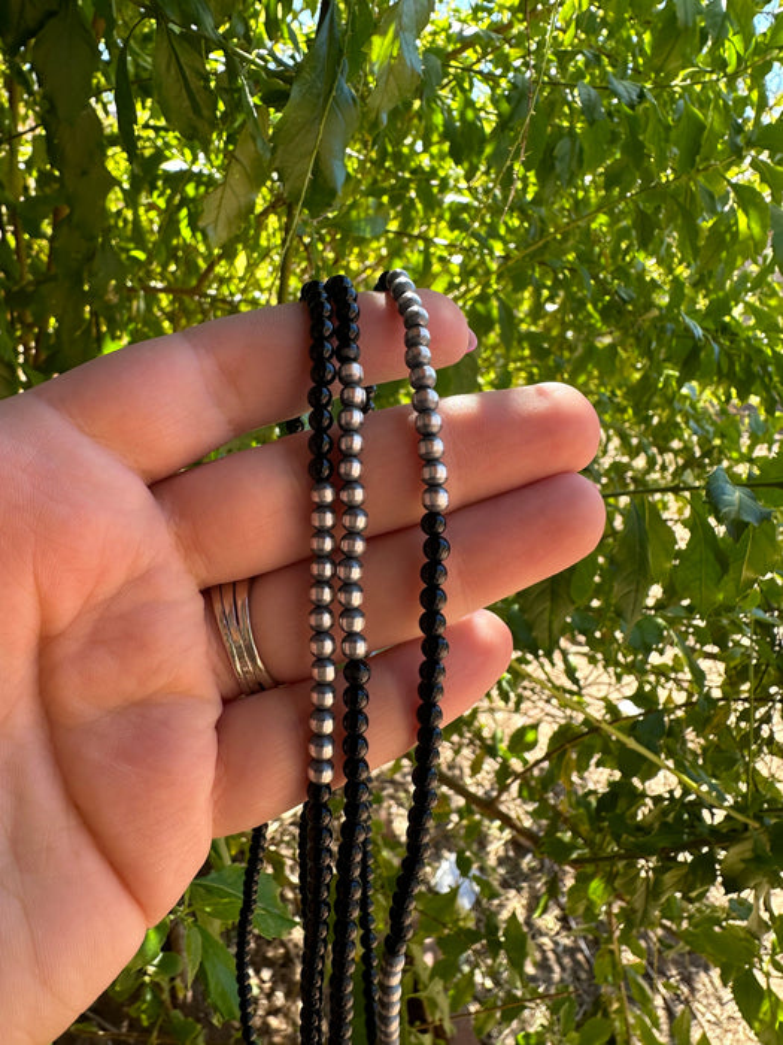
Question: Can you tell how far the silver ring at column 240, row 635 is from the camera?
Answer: about 26.4cm

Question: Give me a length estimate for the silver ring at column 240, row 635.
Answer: about 1.9cm

